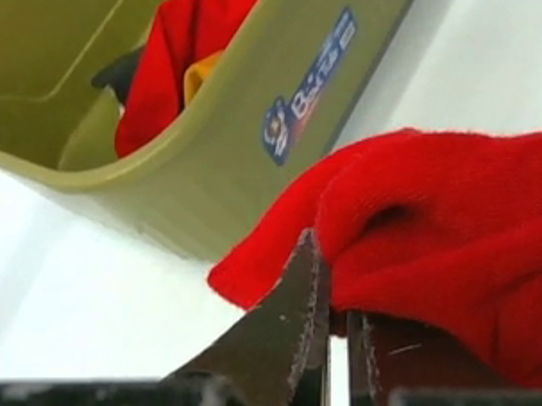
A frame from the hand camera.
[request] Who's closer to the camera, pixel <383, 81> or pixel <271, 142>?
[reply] pixel <271, 142>
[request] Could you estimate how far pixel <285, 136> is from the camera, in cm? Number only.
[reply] 43.4
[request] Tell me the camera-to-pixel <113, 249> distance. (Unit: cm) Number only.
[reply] 56.0
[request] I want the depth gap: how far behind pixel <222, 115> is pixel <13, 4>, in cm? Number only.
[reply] 17.1
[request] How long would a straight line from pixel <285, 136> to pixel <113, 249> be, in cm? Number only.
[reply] 20.4
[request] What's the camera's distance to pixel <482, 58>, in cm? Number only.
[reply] 47.9
